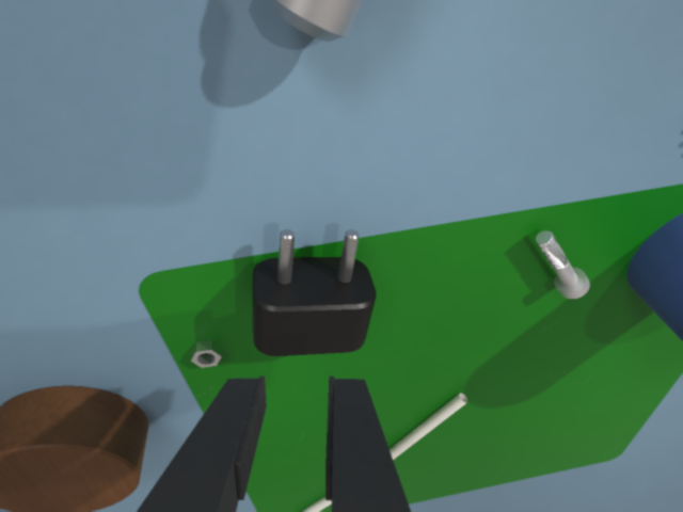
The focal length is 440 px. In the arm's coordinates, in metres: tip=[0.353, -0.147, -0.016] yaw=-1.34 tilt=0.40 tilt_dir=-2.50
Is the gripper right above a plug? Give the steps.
Plug: at (312, 301)
Going straight down, the gripper lands at: (288, 310)
Offset right in the image ~ 0.007 m
Offset up in the image ~ 0.000 m
Image right, in the arm's axes = (cos(yaw), sin(yaw)) = (cos(-1.34), sin(-1.34)) = (0.229, -0.973)
Image up, in the arm's axes = (-sin(yaw), cos(yaw)) = (0.973, 0.229)
Move = offset right * image right + offset up * image up = 0.007 * (0.229, -0.973) + 0.000 * (0.973, 0.229) = (0.002, -0.007) m
Goal = tip + move = (0.353, -0.147) + (0.002, -0.007) = (0.355, -0.154) m
Length of the move = sqrt(0.002**2 + (-0.007)**2) = 0.007 m
Lined up (within 0.02 m)? 0.007 < 0.02, so yes
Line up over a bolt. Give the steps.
Bolt: at (568, 277)
Going straight down, the gripper lands at: (288, 310)
Offset right in the image ~ 0.105 m
Offset up in the image ~ -0.017 m (measured in the arm's xy plane; from this camera angle, the point appears above the landing spot)
Image right, in the arm's axes = (cos(yaw), sin(yaw)) = (cos(-1.34), sin(-1.34)) = (0.229, -0.973)
Image up, in the arm's axes = (-sin(yaw), cos(yaw)) = (0.973, 0.229)
Move = offset right * image right + offset up * image up = 0.105 * (0.229, -0.973) + (-0.017) * (0.973, 0.229) = (0.008, -0.106) m
Goal = tip + move = (0.353, -0.147) + (0.008, -0.106) = (0.361, -0.253) m
Length of the move = sqrt(0.008**2 + (-0.106)**2) = 0.106 m
Lined up before the move (within 0.02 m)? 0.106 >= 0.02, so no
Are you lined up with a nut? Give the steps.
Nut: at (206, 357)
Going straight down, the gripper lands at: (288, 310)
Offset right in the image ~ -0.032 m
Offset up in the image ~ -0.045 m
Image right, in the arm's axes = (cos(yaw), sin(yaw)) = (cos(-1.34), sin(-1.34)) = (0.229, -0.973)
Image up, in the arm's axes = (-sin(yaw), cos(yaw)) = (0.973, 0.229)
Move = offset right * image right + offset up * image up = -0.032 * (0.229, -0.973) + (-0.045) * (0.973, 0.229) = (-0.051, 0.021) m
Goal = tip + move = (0.353, -0.147) + (-0.051, 0.021) = (0.302, -0.126) m
Length of the move = sqrt((-0.051)**2 + 0.021**2) = 0.055 m
Lined up (within 0.02 m)? 0.055 >= 0.02, so no
